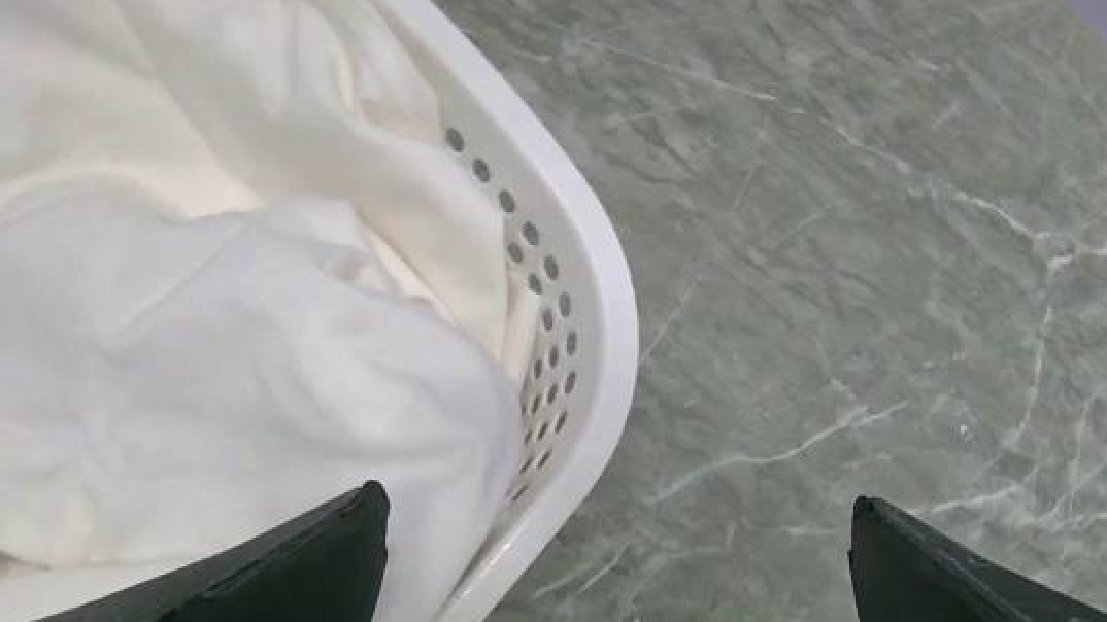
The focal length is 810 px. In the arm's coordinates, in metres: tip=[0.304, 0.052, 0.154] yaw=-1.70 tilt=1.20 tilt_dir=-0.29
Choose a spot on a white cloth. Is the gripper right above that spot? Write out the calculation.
White cloth: at (260, 312)
Spot straight below the gripper: (530, 548)
Offset right in the image ≈ -0.071 m
Offset up in the image ≈ 0.055 m
Image right, in the arm's axes = (cos(yaw), sin(yaw)) = (cos(-1.70), sin(-1.70)) = (-0.129, -0.992)
Image up, in the arm's axes = (-sin(yaw), cos(yaw)) = (0.992, -0.129)
Move = offset right × image right + offset up × image up = -0.071 × (-0.129, -0.992) + 0.055 × (0.992, -0.129) = (0.064, 0.063) m
Target = tip + move = (0.304, 0.052) + (0.064, 0.063) = (0.368, 0.115) m
Distance to move = √(0.064² + 0.063²) = 0.090 m
Lined up (within 0.02 m)? 0.090 ≥ 0.02, so no
